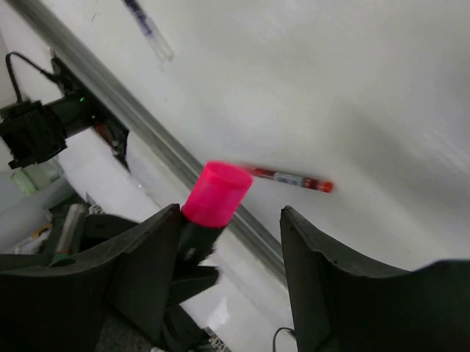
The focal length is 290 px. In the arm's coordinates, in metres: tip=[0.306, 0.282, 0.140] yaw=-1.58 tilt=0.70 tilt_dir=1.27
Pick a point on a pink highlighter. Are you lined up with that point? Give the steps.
Pink highlighter: at (221, 188)
Going straight down, the gripper lands at: (231, 209)
Offset right in the picture ≈ -0.005 m
Offset up in the picture ≈ 0.013 m
Picture right, in the arm's axes = (cos(yaw), sin(yaw)) = (cos(-1.58), sin(-1.58)) = (-0.009, -1.000)
Picture up, in the arm's axes = (-sin(yaw), cos(yaw)) = (1.000, -0.009)
Move = offset right · picture right + offset up · picture up = -0.005 · (-0.009, -1.000) + 0.013 · (1.000, -0.009) = (0.013, 0.005) m
New position = tip + move = (0.306, 0.282) + (0.013, 0.005) = (0.319, 0.287) m
Length of the move = √(0.013² + 0.005²) = 0.014 m
Lined up (within 0.02 m)? 0.014 < 0.02, so yes
